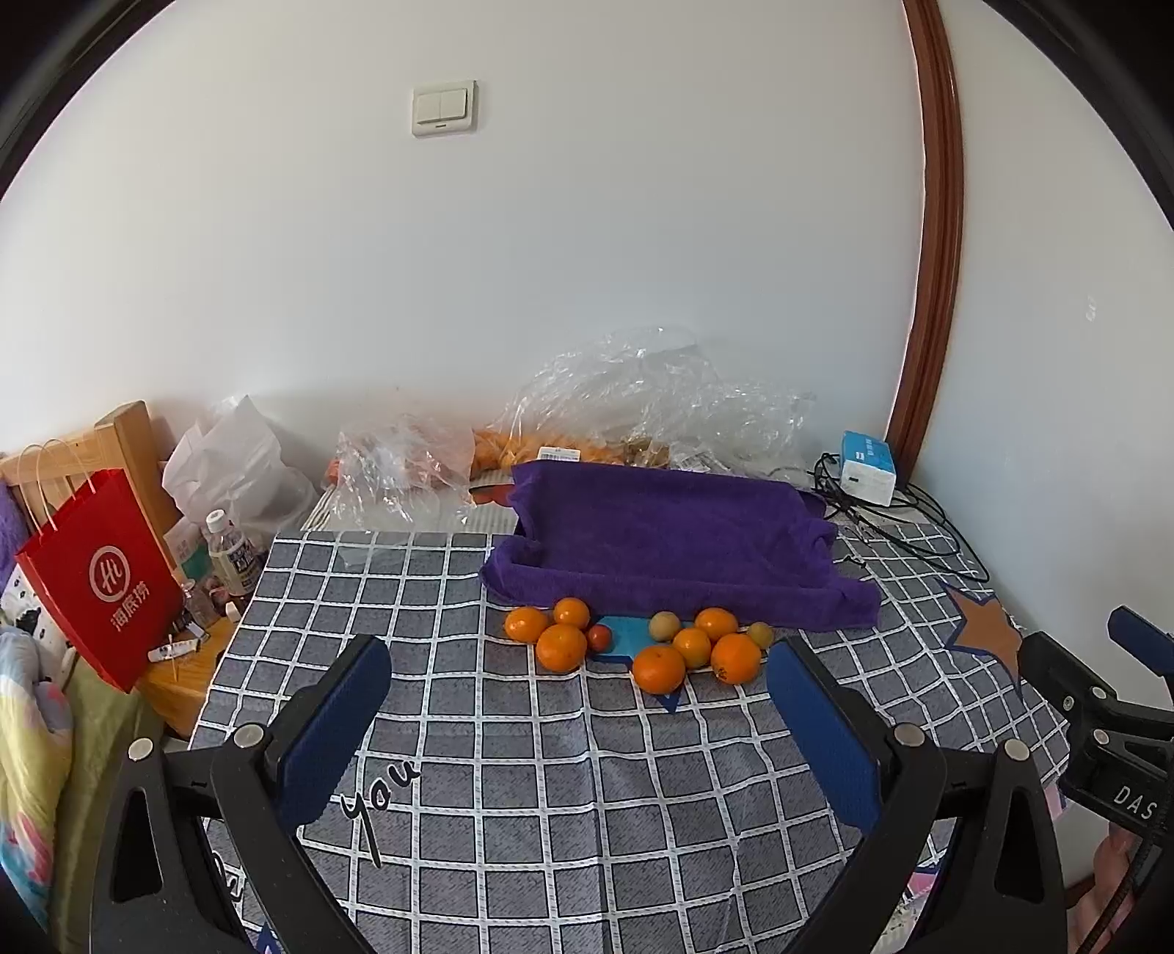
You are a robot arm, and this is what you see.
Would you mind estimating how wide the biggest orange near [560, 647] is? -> About 41mm.
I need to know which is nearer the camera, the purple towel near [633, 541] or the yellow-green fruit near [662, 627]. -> The closer one is the yellow-green fruit.
